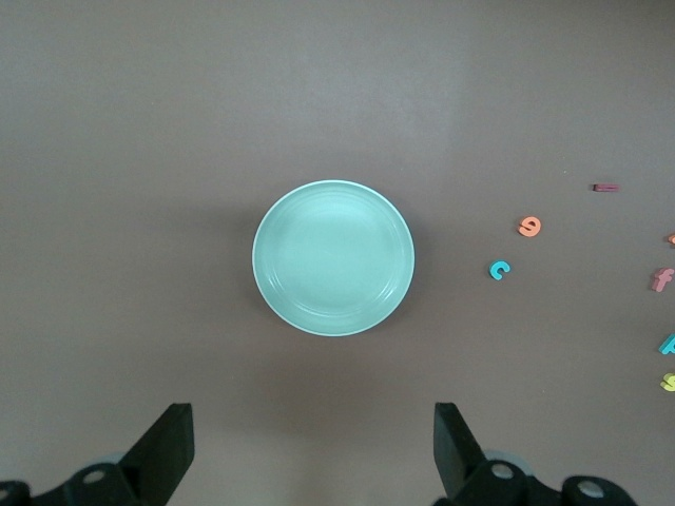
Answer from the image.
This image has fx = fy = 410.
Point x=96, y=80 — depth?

471 millimeters.

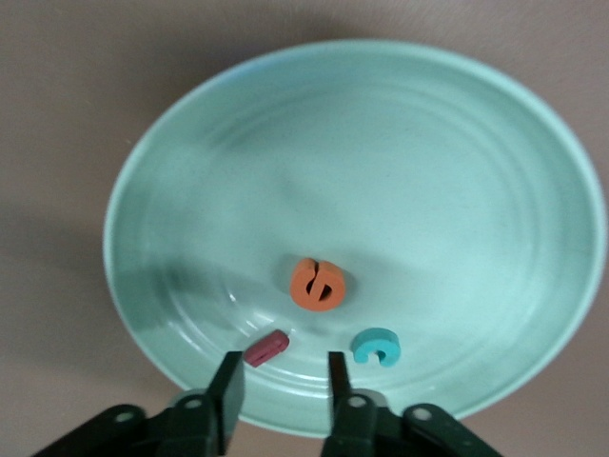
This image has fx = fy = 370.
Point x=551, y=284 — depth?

155 millimeters.

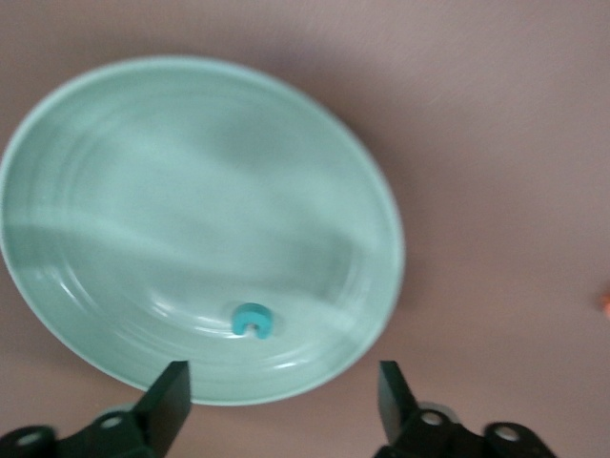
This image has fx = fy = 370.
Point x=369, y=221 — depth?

181 millimeters.

